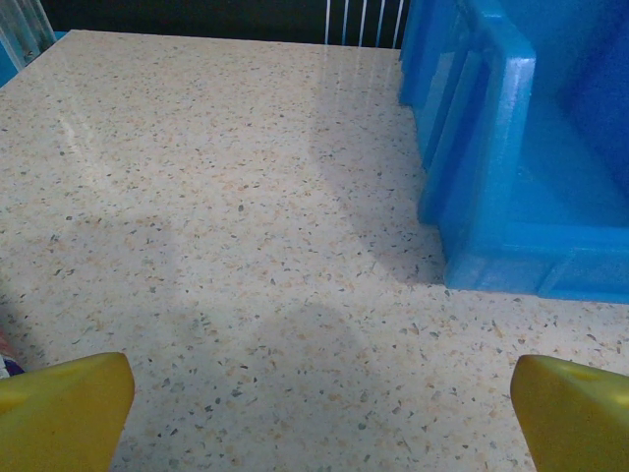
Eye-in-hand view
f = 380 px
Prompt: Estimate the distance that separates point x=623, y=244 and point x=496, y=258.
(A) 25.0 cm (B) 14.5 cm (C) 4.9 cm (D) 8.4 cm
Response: (C) 4.9 cm

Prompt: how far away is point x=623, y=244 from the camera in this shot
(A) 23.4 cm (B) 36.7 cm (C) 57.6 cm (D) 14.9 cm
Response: (D) 14.9 cm

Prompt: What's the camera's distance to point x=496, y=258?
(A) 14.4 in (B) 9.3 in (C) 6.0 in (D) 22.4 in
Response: (C) 6.0 in

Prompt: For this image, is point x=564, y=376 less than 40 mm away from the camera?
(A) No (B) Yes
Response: (A) No

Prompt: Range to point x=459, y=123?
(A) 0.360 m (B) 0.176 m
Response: (B) 0.176 m

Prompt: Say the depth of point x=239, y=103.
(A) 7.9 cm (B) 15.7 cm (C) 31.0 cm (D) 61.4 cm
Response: (C) 31.0 cm

